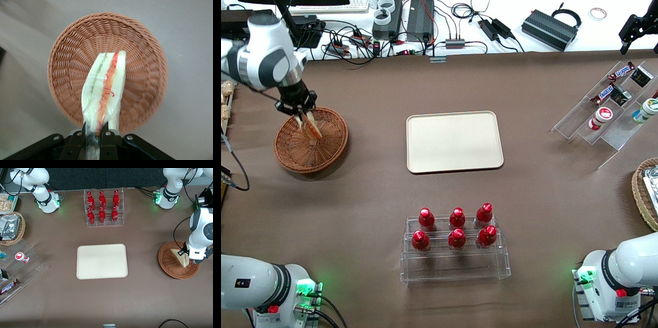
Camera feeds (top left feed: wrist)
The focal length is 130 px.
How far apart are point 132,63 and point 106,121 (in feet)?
0.689

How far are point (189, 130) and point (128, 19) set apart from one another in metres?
0.324

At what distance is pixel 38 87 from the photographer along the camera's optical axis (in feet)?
1.355

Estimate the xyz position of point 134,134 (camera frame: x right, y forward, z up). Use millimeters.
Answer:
(24, 113, -47)

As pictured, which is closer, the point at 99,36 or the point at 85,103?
the point at 85,103

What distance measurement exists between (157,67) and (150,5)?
0.152 metres

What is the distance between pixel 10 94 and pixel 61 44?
0.283m

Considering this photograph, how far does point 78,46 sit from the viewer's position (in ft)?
1.142

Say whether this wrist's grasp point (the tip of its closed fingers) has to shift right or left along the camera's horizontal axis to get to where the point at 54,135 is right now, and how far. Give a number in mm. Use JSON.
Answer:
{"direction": "left", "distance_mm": 33}

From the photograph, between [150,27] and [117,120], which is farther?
[150,27]

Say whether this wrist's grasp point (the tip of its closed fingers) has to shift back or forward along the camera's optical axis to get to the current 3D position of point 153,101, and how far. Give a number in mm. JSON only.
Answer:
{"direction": "forward", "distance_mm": 135}

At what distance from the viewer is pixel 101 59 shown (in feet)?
0.698

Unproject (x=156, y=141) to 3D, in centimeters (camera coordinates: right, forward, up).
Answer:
(14.0, 36.9, -17.2)

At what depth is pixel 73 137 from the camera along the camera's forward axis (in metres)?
0.111

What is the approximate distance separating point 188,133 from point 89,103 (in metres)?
0.327

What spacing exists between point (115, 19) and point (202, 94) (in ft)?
0.916

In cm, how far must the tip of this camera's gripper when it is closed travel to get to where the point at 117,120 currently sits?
2.6

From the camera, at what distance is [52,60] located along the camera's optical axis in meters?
0.325

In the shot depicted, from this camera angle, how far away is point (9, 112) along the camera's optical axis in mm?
455

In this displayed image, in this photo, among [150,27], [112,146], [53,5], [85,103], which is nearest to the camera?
[112,146]

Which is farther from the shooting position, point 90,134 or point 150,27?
point 150,27

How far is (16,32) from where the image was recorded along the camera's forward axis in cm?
39.2

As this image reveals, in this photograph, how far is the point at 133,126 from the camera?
0.311 metres

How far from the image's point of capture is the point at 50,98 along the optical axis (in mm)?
412

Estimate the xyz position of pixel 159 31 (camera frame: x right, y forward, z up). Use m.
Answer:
(0.128, 0.315, 0.124)

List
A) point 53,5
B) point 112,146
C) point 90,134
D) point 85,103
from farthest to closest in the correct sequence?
point 53,5 > point 85,103 > point 90,134 > point 112,146

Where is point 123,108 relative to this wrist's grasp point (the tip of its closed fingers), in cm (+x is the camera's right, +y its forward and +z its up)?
(5.6, 18.8, -1.9)
